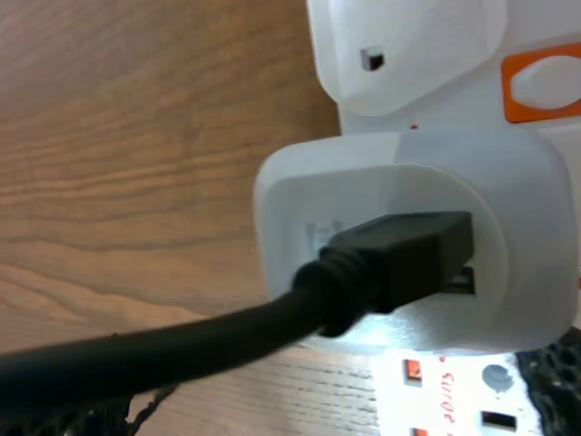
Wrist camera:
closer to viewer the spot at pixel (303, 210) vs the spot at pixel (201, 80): the spot at pixel (303, 210)
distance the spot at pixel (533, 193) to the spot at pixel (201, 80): 14 cm
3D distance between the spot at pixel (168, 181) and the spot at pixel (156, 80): 5 cm
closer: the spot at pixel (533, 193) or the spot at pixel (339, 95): the spot at pixel (533, 193)
